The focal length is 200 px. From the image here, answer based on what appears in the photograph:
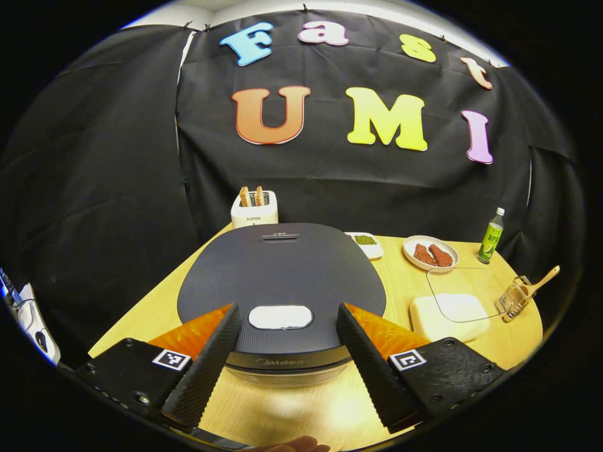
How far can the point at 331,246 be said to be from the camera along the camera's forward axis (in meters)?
0.23

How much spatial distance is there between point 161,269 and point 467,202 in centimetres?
144.1

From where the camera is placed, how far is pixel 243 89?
1.957 feet

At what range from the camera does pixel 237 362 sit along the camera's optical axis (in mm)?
115

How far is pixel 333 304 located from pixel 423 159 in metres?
0.80

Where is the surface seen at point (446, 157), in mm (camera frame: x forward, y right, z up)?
(629, 617, 333)

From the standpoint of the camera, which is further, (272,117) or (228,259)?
(272,117)

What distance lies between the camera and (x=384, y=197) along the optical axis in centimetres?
75.8

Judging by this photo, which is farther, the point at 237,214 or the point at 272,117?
the point at 272,117

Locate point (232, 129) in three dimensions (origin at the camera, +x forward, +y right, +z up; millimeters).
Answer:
(663, -267, 430)

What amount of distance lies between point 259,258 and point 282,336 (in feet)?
0.33

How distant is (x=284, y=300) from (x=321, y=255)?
2.92 inches

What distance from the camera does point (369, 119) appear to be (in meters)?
0.64

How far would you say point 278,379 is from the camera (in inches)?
5.35

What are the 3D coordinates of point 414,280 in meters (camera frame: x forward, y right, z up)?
(0.434, 0.292, -0.157)

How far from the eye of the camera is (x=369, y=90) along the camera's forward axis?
58.3 centimetres

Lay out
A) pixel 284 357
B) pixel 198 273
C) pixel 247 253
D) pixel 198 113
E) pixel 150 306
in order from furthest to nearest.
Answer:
1. pixel 198 113
2. pixel 150 306
3. pixel 247 253
4. pixel 198 273
5. pixel 284 357

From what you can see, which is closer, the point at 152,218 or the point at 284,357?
the point at 284,357

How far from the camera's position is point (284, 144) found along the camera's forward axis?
0.69 metres

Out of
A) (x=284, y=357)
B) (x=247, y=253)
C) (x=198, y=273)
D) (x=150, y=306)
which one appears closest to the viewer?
(x=284, y=357)

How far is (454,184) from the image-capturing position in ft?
2.19

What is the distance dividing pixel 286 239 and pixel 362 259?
0.09m

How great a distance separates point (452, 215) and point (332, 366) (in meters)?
0.92
